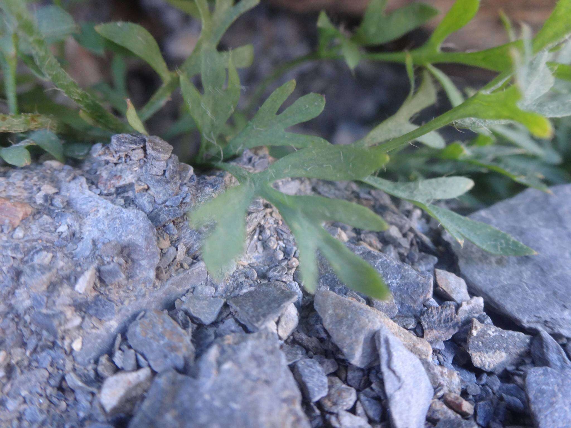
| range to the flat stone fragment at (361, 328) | 0.086 meters |
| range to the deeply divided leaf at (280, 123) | 0.102 meters |
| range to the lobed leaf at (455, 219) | 0.105 meters |
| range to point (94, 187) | 0.098 meters |
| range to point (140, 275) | 0.089 meters |
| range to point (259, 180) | 0.096 meters |
